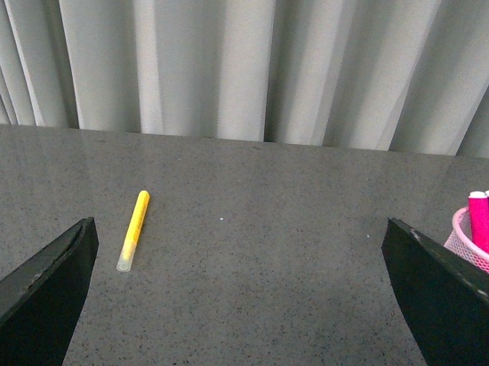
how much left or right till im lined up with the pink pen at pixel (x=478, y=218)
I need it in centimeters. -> 27.0 centimeters to the right.
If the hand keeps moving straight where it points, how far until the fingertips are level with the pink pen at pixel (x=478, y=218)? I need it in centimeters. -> 20.1 centimeters.
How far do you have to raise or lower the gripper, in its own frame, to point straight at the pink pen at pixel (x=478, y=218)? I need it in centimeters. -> 16.2 centimeters down.
